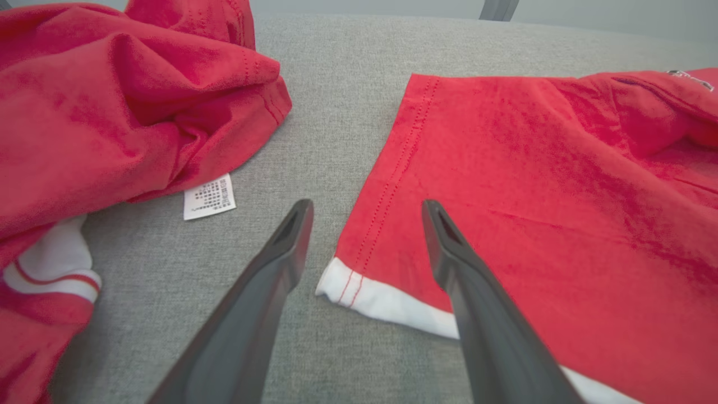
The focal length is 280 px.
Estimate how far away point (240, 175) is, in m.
0.16
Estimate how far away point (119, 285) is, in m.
0.13
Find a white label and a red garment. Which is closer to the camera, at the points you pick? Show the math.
White label: pixel (208, 198), depth ≈ 15.1 cm
Red garment: pixel (146, 101), depth ≈ 12.7 cm
Compare the depths: 12.7 < 15.1
Closer to the camera: red garment
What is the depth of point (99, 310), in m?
0.12
